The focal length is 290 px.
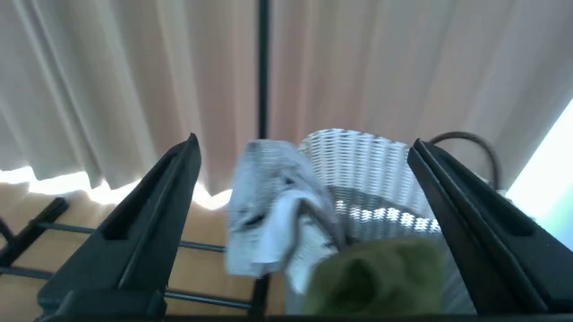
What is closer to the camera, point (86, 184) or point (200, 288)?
point (200, 288)

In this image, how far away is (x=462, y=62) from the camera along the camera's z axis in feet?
2.52

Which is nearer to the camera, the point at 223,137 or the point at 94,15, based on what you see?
the point at 94,15

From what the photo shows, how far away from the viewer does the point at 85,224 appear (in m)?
0.88

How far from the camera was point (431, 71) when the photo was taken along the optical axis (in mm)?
782

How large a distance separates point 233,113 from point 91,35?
39.5cm

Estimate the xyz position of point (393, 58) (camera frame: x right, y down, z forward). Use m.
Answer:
(0.289, -0.273, 0.761)

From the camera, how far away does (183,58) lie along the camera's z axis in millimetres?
760

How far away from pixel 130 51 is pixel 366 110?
659 millimetres

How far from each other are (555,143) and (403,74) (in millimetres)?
432

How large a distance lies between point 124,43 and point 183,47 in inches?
5.57

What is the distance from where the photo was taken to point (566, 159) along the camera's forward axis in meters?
0.72

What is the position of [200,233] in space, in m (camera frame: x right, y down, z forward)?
(-0.246, 0.214, 0.869)

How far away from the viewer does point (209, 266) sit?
2.578ft

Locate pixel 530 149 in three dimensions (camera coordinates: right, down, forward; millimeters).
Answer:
(679, -34, 788)

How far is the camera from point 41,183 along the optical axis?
3.225ft

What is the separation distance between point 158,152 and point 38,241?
412mm

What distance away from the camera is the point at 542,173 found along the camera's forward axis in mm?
769

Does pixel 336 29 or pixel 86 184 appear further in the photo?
pixel 86 184

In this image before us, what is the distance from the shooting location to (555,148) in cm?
75.2

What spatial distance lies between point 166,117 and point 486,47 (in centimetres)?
89.3
